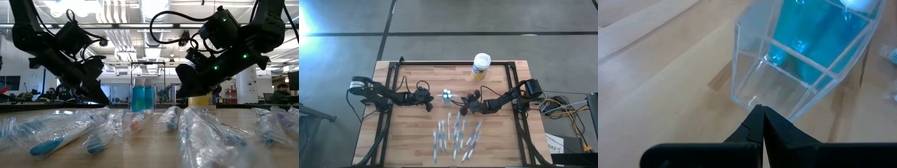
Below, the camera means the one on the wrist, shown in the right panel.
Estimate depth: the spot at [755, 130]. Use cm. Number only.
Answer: 6.9
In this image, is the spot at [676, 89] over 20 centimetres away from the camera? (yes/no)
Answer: No.
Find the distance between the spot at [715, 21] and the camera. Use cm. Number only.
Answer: 19.2
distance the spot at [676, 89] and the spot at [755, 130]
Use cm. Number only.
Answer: 9.6
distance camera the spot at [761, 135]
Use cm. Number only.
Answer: 6.5
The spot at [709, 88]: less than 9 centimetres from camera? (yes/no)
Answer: No.
